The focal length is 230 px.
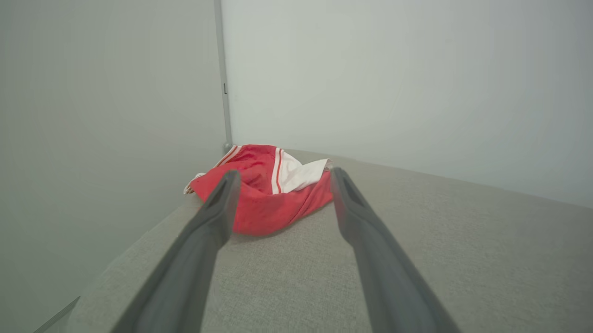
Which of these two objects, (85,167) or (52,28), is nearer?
(52,28)

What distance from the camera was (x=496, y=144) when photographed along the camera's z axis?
577 mm

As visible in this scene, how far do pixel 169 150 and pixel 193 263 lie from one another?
2.251 feet

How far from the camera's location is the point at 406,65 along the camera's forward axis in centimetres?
59.1

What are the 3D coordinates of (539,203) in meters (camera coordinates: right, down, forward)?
(0.455, 0.081, 0.392)

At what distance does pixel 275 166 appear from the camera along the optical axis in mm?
429

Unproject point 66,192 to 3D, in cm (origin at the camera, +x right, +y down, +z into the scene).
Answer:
(-46.8, 6.7, 44.5)

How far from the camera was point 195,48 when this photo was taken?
659 mm

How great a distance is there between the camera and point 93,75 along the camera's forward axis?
0.447m

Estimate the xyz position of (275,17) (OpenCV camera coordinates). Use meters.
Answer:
(-0.056, -0.425, 0.665)

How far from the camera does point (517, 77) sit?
0.511 metres

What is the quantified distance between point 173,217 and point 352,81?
569 mm

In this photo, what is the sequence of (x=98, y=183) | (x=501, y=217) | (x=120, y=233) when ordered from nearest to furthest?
1. (x=501, y=217)
2. (x=98, y=183)
3. (x=120, y=233)

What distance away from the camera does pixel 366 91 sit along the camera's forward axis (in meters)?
0.653

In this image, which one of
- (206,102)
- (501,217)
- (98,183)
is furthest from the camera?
(206,102)

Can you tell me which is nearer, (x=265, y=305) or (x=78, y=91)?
(x=265, y=305)

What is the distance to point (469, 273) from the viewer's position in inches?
9.91

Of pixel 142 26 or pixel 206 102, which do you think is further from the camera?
pixel 206 102

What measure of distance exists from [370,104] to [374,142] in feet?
0.384

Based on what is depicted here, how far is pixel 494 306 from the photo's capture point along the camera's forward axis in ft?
0.715

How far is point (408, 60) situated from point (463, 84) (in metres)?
0.150

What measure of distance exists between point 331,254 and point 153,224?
0.597 metres

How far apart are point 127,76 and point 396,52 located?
2.189 ft
